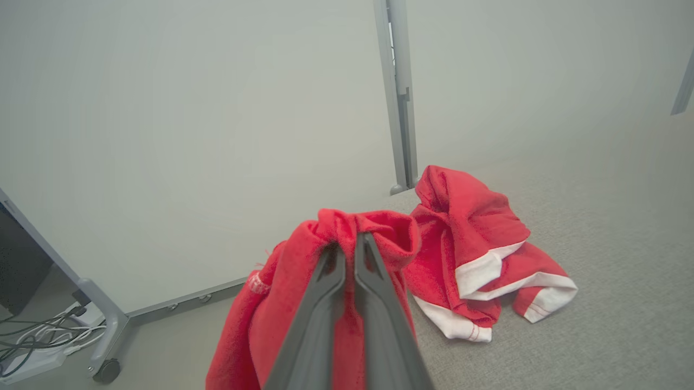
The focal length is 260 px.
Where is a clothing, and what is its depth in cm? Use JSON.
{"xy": [478, 263], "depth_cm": 23.5}
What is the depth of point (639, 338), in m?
0.199
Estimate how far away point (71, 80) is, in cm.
51.8
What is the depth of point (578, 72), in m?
0.757
